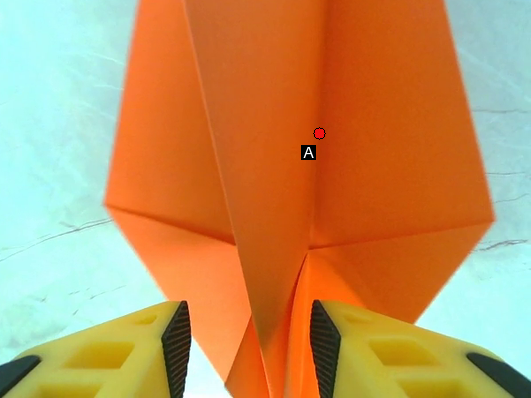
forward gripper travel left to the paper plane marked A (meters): 0.035
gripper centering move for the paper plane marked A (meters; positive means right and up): [0.021, 0.040]
